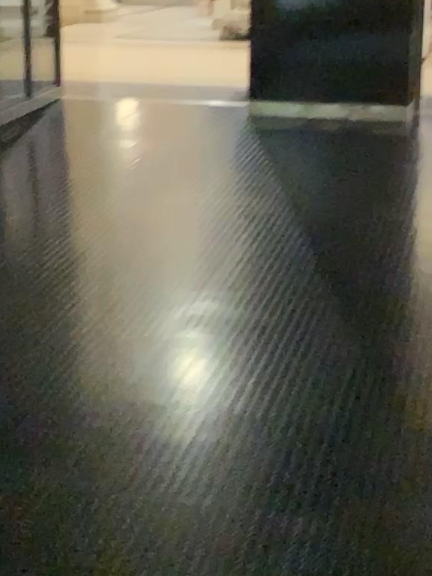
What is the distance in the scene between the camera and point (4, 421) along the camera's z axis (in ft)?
11.7

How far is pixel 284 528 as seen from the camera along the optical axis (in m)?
2.93

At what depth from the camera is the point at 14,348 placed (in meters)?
4.01

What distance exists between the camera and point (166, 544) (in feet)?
9.39

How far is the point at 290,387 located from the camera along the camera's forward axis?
146 inches

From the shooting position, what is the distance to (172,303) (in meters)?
4.33
